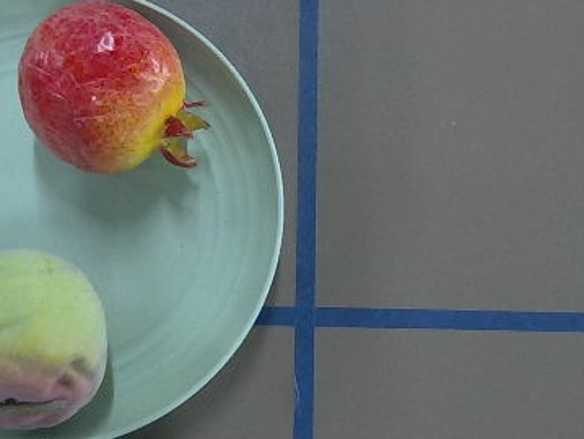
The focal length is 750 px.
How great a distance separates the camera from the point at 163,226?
1.262ft

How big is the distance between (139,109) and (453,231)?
180 mm

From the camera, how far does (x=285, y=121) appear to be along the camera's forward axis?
40.7 cm

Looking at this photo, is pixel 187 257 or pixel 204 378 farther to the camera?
pixel 187 257

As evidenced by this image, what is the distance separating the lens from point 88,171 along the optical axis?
35.1 cm

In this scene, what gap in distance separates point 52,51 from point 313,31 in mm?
153

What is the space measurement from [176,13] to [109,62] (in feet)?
0.325

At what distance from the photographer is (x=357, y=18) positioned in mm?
421

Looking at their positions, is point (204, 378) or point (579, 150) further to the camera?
point (579, 150)

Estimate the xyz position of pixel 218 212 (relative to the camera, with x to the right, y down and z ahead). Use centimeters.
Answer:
(-3.8, -0.4, 38.6)

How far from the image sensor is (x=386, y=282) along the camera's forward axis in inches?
15.68

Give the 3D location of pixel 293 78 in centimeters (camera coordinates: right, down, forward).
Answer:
(0.1, -7.6, 41.1)

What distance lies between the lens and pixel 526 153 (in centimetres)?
41.8

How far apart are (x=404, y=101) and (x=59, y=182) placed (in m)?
0.190

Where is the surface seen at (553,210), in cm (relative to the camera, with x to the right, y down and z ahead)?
(14.0, -0.5, 41.4)

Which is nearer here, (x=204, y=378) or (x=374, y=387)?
(x=204, y=378)

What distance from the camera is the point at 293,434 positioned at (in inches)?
14.96

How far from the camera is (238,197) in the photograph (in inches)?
15.10

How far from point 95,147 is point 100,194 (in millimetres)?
58

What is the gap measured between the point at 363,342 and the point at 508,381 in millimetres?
78

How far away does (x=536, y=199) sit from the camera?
0.414m

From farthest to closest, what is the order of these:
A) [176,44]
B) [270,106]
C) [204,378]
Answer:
[270,106] → [176,44] → [204,378]

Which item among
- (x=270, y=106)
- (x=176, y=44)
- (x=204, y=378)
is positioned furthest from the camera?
(x=270, y=106)
